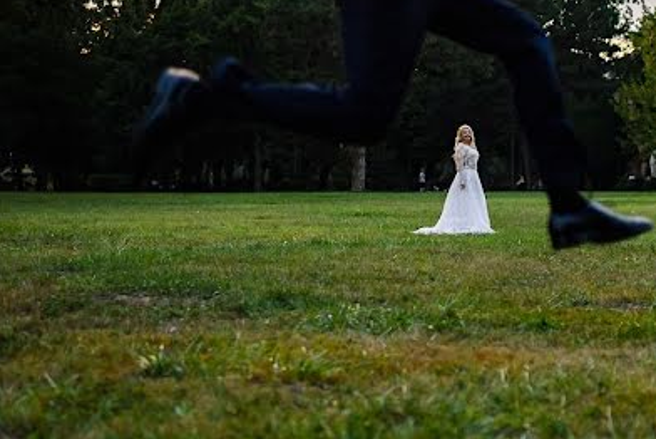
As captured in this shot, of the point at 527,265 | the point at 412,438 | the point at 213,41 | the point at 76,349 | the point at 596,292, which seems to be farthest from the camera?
the point at 213,41

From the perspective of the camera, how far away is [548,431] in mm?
4737

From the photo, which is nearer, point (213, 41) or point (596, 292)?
point (596, 292)

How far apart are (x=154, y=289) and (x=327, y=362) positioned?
13.7ft

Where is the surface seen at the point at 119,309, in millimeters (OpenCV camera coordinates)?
(-1435, 621, 8787)

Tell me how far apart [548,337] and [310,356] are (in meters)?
1.70

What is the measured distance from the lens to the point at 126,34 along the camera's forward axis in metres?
48.5

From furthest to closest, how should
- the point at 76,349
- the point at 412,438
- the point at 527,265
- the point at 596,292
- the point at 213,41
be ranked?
the point at 213,41, the point at 527,265, the point at 596,292, the point at 76,349, the point at 412,438

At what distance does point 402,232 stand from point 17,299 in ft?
37.5

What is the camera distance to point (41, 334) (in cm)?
755

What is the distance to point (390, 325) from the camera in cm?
781

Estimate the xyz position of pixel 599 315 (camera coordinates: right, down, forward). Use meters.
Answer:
(1.87, 0.66, 8.31)

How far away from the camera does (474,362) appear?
6.33 metres

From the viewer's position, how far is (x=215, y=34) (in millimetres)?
66310

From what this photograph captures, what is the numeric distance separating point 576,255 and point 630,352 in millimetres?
6994

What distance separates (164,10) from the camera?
59780 millimetres

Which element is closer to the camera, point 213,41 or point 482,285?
point 482,285

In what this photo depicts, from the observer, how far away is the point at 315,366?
6096mm

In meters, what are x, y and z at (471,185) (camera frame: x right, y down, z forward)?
(2.47, -0.59, 21.04)

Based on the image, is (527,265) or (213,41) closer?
(527,265)

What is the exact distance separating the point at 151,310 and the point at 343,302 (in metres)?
1.40

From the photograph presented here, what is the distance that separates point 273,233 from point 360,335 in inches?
460

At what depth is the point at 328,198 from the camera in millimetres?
47053
